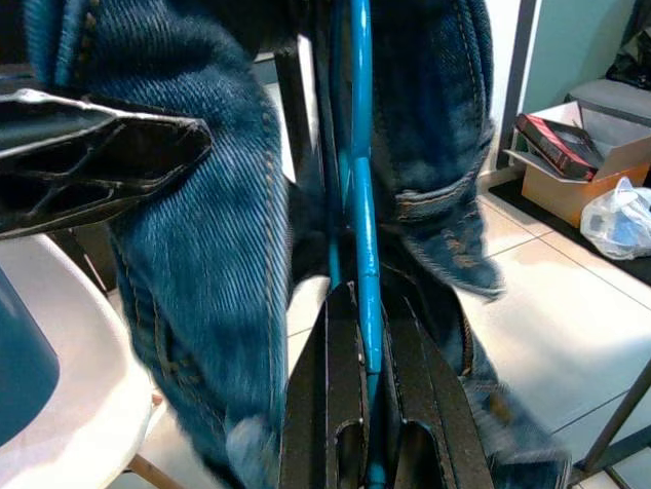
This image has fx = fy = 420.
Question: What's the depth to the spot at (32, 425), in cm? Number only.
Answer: 68.2

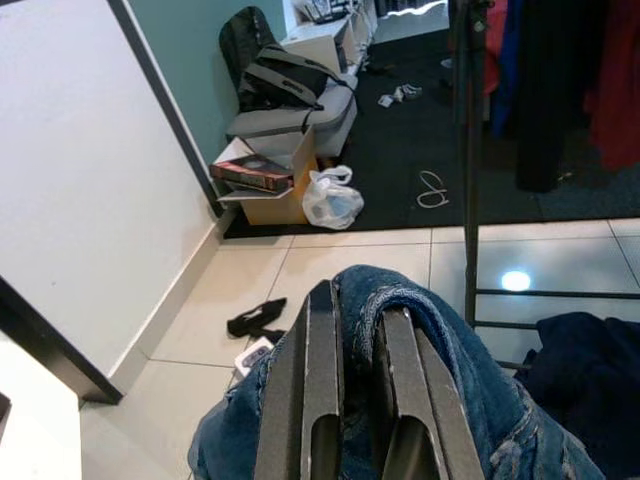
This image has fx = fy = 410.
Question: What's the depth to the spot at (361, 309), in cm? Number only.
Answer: 8.9

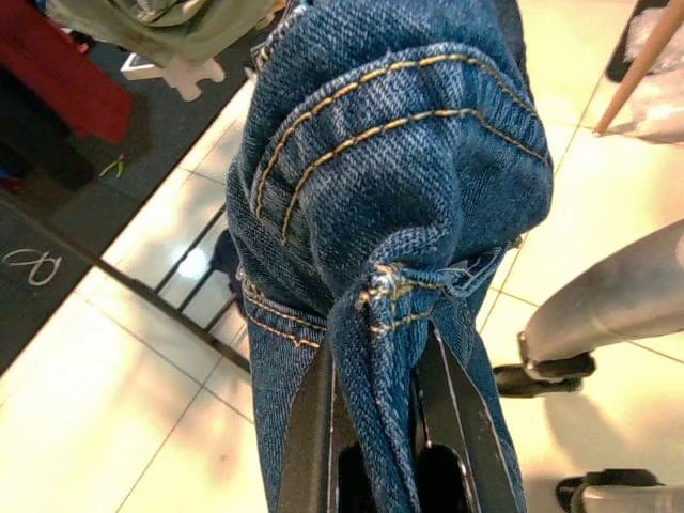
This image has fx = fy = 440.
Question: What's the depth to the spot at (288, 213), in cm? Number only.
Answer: 9.0

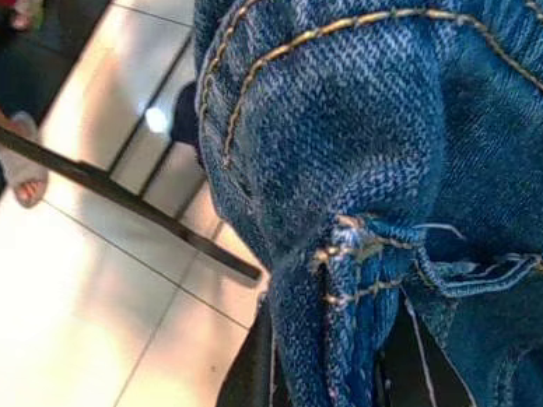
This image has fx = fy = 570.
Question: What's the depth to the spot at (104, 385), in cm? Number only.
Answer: 104.4

